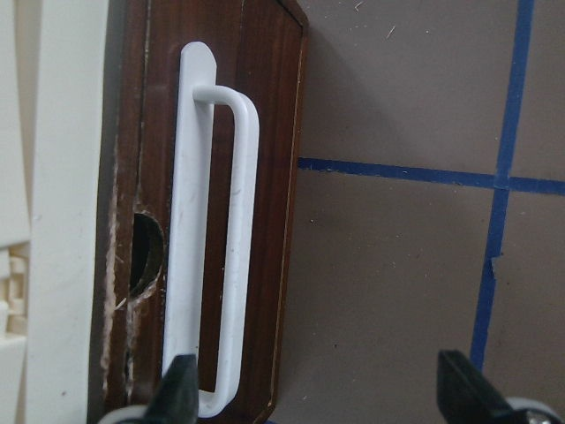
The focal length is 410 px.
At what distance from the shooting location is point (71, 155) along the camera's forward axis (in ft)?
0.496

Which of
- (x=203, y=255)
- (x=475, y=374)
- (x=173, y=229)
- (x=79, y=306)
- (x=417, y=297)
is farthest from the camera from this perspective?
(x=417, y=297)

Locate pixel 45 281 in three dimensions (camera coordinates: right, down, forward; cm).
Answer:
(-8.6, 2.4, 14.8)

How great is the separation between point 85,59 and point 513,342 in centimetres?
31.9

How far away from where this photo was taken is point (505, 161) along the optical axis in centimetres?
29.5

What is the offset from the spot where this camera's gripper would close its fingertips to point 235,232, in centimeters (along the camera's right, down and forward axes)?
(-3.5, -4.9, 3.3)

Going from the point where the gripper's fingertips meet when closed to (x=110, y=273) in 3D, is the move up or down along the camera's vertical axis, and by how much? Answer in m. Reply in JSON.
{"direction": "up", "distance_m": 0.034}

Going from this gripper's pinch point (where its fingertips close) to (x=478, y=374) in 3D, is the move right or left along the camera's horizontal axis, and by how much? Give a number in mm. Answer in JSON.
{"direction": "right", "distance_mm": 48}

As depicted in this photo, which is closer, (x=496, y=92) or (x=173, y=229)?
(x=173, y=229)

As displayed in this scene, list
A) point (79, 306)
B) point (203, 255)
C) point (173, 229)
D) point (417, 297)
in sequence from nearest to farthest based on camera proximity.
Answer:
1. point (79, 306)
2. point (173, 229)
3. point (203, 255)
4. point (417, 297)

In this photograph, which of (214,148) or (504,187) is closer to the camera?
(214,148)

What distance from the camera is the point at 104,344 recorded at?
0.168 metres

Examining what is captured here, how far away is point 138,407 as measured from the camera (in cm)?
19.1

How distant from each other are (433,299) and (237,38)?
0.235 metres

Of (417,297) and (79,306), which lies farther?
(417,297)

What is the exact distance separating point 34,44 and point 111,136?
4.0 cm

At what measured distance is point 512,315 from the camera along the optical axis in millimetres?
297

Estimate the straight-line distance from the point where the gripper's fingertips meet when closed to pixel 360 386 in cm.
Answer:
20.9

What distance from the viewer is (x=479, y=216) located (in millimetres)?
302

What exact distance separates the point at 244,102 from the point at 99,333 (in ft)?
0.384

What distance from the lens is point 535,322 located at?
0.291 m

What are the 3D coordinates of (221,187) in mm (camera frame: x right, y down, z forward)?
(-36, -15, 235)

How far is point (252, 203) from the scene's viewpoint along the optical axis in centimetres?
20.1

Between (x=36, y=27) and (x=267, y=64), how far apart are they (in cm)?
16.8

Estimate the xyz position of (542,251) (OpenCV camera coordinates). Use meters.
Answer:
(0.182, 0.027, 0.288)

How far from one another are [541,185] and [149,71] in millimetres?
266

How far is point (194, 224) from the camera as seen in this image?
0.682 feet
